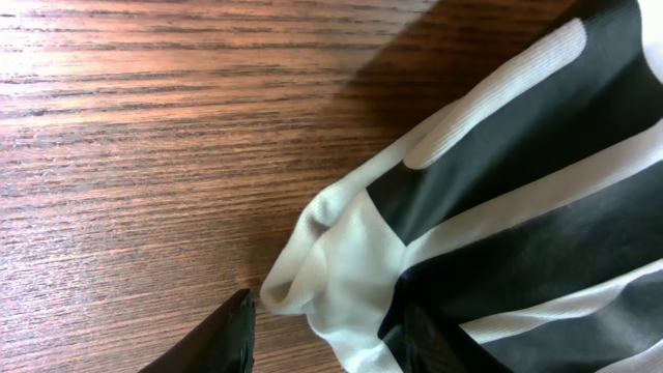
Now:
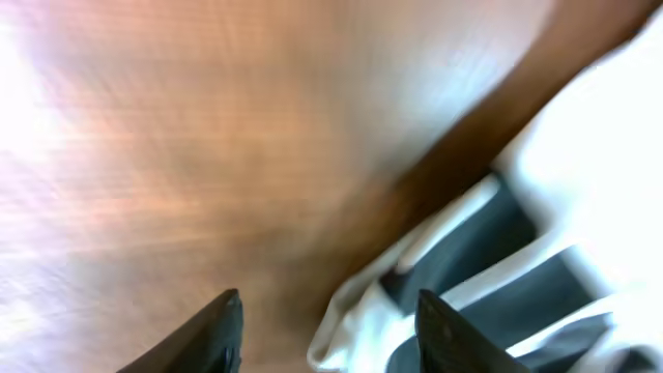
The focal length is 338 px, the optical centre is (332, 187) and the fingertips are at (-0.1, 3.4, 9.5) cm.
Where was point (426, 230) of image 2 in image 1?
[447, 117]
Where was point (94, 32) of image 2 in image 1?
out of view
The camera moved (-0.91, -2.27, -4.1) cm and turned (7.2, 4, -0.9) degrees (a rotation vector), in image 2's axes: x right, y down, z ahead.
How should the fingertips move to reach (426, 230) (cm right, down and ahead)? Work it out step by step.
Same point in image 1: (447, 117)
Lens distortion: small
Corrected for the turn = (447, 117) rotated by (-7.2, -4, 0.9) degrees = (420, 163)
Shift in y = 163 − 230 = -67 px
Pixels from centre = 163 − 187 = -24 px
Depth = (focal length × move down − pixels from centre × move ahead) / shift = (338 × (-2.27) − (-24) × (-4.1)) / (-67) = (-767.26 − 98.4) / (-67) = -865.66 / (-67) = 12.9 cm
Right of the camera = (x − centre x) × depth / focal length = (426 − 332) × 12.9 / 338 = 3.6 cm
Down from the camera = (y − centre y) × depth / focal length = (230 − 187) × 12.9 / 338 = 1.6 cm
From the fingertips = (right, down, depth) − fingertips = (3.6, 1.6, 12.9) − (-0.1, 3.4, 9.5) = (3.7, -1.8, 3.4) cm
Between the fingers? no
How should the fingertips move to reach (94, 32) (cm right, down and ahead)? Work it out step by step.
Same point in image 1: out of view, so can't triangulate
Depth by eye ≈ 8.5 cm
Right of the camera = (x − centre x) × depth / focal length = (94 − 332) × 8.5 / 338 = -6.0 cm
Down from the camera = (y − centre y) × depth / focal length = (32 − 187) × 8.5 / 338 = -3.9 cm
From the fingertips = (right, down, depth) − fingertips = (-6.0, -3.9, 8.5) − (-0.1, 3.4, 9.5) = (-5.9, -7.3, -1.0) cm
Between the fingers? no
